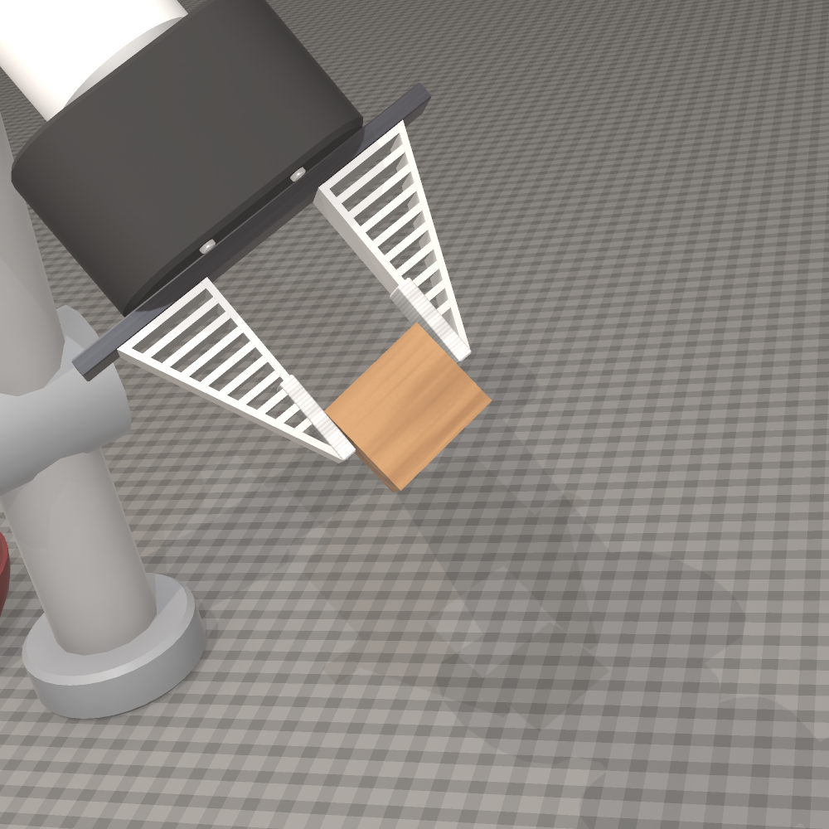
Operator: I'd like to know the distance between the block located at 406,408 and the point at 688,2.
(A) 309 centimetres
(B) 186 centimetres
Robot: (B) 186 centimetres
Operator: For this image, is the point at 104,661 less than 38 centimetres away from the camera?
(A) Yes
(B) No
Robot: (B) No
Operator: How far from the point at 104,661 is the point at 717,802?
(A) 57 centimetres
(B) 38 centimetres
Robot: (B) 38 centimetres
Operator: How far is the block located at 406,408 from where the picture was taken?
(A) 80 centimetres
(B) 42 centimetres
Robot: (B) 42 centimetres
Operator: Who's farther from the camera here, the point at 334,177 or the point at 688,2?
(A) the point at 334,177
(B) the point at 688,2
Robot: (B) the point at 688,2
